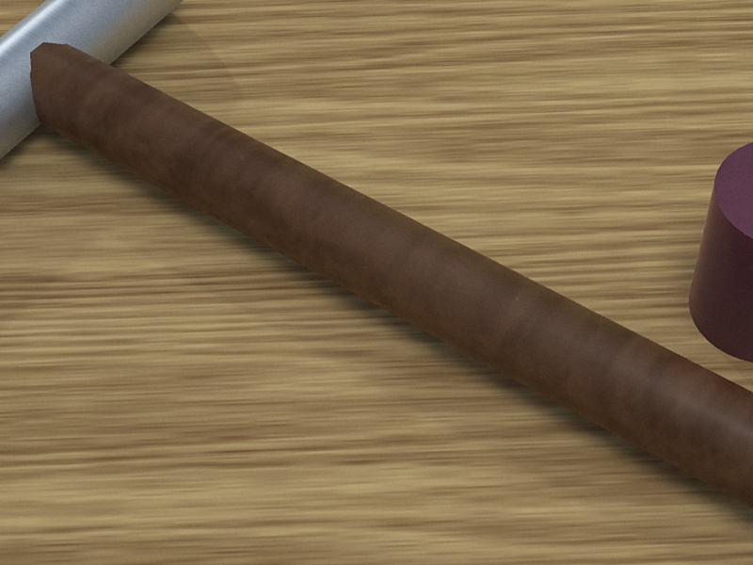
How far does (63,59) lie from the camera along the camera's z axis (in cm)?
43.8

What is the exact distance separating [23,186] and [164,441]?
0.330ft

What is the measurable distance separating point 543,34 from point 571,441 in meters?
0.15

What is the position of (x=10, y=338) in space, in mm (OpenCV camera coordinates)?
(-98, 15, 407)

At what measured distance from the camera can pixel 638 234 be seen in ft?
1.40

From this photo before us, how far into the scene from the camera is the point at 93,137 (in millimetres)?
432

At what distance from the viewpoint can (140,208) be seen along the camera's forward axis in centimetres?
43.6

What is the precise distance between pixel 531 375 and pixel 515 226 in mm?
64

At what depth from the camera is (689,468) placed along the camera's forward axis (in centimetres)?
36.4

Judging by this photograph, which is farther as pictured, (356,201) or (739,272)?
(356,201)

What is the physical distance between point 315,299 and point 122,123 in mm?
74

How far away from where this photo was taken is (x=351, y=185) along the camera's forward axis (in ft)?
1.44

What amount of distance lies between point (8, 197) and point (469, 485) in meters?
0.16

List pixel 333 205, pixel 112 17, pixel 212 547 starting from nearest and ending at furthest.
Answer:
pixel 212 547 < pixel 333 205 < pixel 112 17

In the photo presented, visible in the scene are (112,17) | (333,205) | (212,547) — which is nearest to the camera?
(212,547)

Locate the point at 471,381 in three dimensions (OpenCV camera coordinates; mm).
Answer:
(25, 26, 395)

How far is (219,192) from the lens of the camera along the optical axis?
1.353 feet

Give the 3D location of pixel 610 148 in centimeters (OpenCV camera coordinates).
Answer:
(6.9, -3.9, 44.6)

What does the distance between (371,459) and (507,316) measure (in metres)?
0.05

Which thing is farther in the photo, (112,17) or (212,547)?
(112,17)

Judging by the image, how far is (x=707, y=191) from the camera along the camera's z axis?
0.43m

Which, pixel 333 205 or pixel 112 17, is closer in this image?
pixel 333 205

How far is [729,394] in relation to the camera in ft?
1.18
